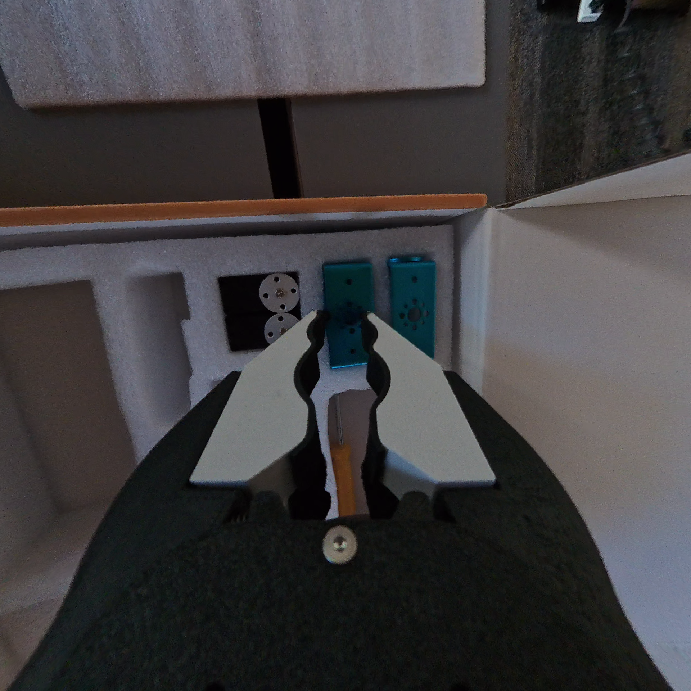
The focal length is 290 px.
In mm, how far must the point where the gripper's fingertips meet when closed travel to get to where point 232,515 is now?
108

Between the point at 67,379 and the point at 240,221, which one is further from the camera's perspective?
the point at 67,379

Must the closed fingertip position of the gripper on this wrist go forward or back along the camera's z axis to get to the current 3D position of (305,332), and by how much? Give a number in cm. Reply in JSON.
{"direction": "back", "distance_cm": 3.7}

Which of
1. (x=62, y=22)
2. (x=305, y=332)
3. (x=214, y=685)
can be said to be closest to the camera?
(x=214, y=685)

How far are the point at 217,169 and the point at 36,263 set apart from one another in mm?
111

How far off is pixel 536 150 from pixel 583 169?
21.4 cm

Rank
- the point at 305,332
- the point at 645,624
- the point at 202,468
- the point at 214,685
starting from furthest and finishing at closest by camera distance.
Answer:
the point at 645,624 > the point at 305,332 > the point at 202,468 > the point at 214,685

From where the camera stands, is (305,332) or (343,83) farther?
(343,83)

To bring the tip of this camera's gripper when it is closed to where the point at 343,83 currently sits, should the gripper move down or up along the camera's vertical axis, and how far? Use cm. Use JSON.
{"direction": "up", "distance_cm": 15.1}

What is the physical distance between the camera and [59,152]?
0.166 metres

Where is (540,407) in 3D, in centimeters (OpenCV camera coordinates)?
(11.5, 3.7, 17.1)

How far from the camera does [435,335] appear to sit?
6.62 inches

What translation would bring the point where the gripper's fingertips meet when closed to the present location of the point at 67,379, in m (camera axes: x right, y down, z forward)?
(-0.179, 0.037, 0.035)

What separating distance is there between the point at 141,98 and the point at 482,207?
0.199 metres

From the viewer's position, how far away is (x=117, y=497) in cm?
6.0

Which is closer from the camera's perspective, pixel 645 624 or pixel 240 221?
pixel 240 221

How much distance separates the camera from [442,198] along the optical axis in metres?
0.134

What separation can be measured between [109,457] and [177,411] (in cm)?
9.8

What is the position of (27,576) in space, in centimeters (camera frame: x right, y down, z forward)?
(-17.7, 12.8, 16.1)

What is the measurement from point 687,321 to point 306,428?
21.7 centimetres

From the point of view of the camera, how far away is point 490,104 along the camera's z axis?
20.8cm

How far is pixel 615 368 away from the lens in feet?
0.542

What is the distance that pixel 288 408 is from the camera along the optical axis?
81 mm

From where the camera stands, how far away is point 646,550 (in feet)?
0.658

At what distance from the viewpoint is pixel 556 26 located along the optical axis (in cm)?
91.6

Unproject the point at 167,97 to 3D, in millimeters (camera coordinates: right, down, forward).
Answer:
(-103, -144, 168)

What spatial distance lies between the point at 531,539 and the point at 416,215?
0.136m
